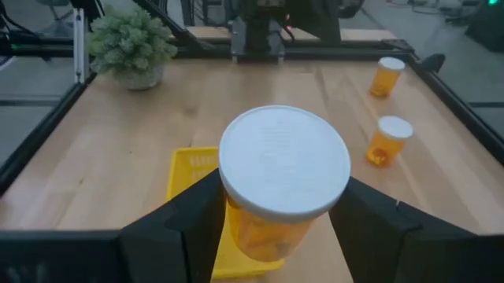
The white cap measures 4.2 centimetres across.
